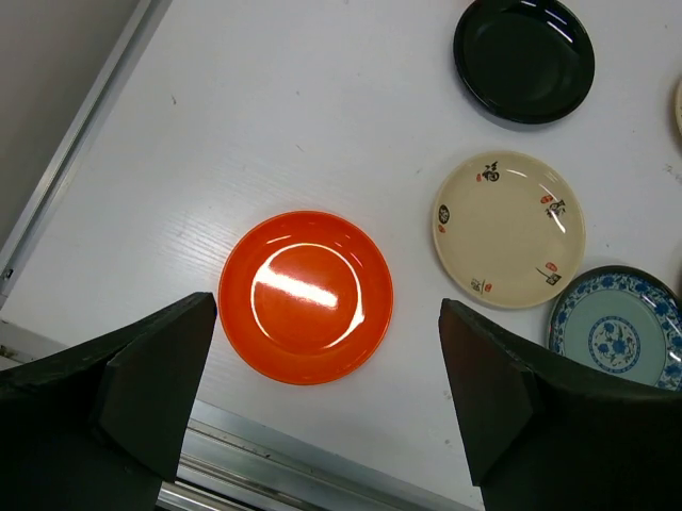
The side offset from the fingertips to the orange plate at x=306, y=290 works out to 26 mm left.
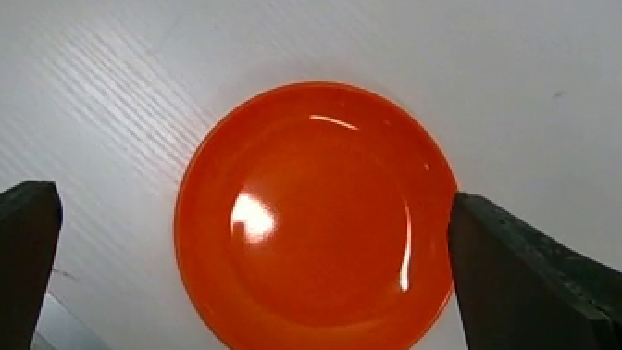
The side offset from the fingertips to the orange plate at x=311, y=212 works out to 23 mm right.
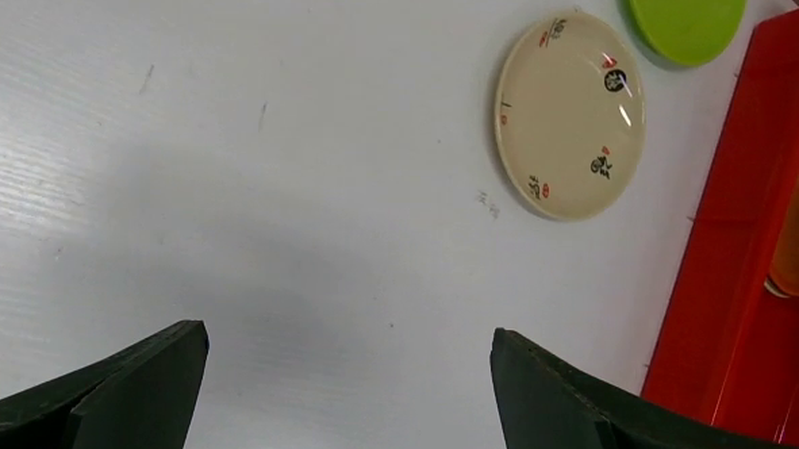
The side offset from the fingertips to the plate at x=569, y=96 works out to 161 mm right.
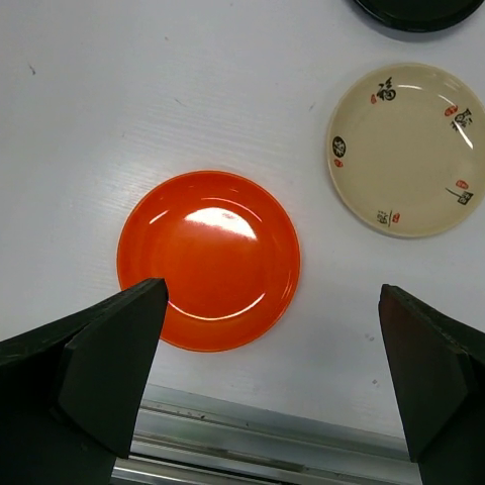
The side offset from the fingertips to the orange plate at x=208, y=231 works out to 61 mm left.
